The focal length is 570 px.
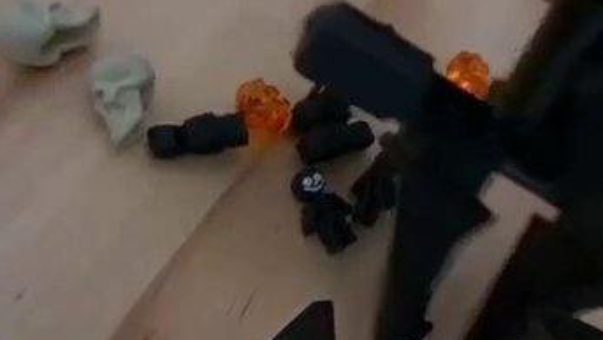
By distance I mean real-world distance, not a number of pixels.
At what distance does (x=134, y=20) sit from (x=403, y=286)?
0.492 feet

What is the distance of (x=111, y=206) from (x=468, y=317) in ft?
0.492

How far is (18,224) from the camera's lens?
0.205 m

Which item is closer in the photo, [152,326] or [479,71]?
[152,326]

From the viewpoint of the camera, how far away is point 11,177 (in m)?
0.210

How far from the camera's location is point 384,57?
15.0 cm

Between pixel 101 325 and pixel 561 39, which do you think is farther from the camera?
pixel 101 325

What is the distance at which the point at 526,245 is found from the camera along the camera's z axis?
21.3 centimetres

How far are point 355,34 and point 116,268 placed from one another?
0.387 feet

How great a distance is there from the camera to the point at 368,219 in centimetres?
23.6

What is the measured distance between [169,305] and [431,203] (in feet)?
0.326

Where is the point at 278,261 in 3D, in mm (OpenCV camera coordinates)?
(-8, 36, 225)

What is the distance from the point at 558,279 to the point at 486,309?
0.035 metres

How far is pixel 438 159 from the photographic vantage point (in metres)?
0.168

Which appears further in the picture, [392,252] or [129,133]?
[129,133]

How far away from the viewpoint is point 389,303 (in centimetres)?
20.0

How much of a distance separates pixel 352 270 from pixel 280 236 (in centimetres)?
3.2

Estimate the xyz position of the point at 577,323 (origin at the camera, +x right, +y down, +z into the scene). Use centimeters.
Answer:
(4.6, 2.5, 8.7)

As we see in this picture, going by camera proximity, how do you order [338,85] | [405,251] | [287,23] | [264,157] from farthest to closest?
[287,23] → [264,157] → [405,251] → [338,85]

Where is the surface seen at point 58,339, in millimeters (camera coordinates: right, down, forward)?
(-77, 55, 194)

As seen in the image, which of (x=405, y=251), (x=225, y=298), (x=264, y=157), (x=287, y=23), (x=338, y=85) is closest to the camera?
(x=338, y=85)

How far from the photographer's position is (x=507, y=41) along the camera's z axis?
1.028ft

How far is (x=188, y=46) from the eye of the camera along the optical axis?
0.251m
